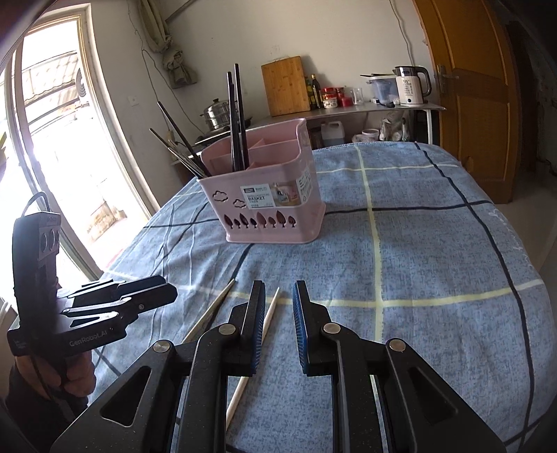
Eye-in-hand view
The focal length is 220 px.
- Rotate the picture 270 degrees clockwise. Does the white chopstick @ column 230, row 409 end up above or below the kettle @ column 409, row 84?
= below
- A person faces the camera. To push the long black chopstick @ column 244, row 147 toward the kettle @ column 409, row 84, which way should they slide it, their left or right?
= left
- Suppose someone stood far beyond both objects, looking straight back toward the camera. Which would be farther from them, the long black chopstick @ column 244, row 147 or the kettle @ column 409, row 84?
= the long black chopstick
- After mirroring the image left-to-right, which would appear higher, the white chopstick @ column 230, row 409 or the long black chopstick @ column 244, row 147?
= the long black chopstick
